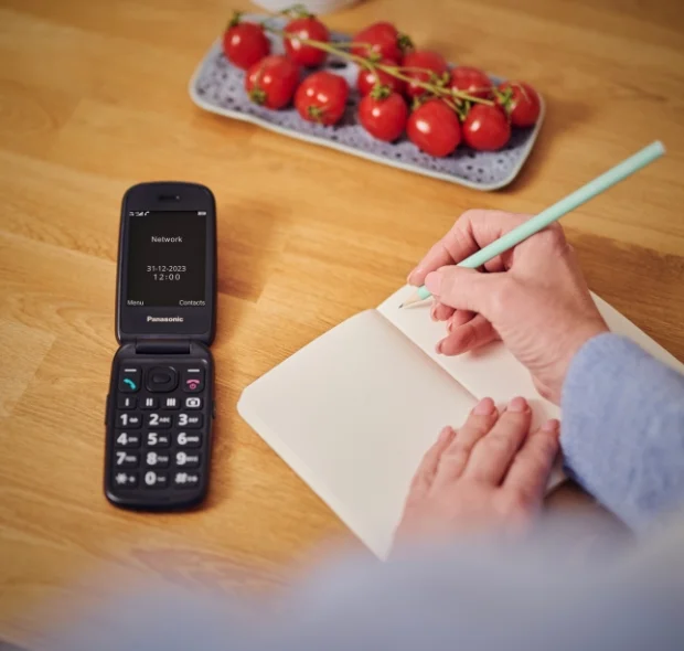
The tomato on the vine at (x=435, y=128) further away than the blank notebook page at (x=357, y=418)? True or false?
True.

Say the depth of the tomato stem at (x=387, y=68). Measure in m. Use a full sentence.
The depth of the tomato stem at (x=387, y=68) is 0.729 m.

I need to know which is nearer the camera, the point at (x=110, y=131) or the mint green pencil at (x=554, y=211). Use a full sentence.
When the point at (x=110, y=131) and the mint green pencil at (x=554, y=211) are compared by distance to the camera, the closer is the mint green pencil at (x=554, y=211).

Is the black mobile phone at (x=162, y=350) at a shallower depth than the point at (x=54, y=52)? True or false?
True.

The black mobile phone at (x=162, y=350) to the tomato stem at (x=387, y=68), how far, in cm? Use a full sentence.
As the crow flies, the black mobile phone at (x=162, y=350) to the tomato stem at (x=387, y=68) is 23.8 cm.

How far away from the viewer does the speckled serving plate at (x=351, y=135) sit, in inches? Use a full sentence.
The speckled serving plate at (x=351, y=135) lies at roughly 28.9 in from the camera.

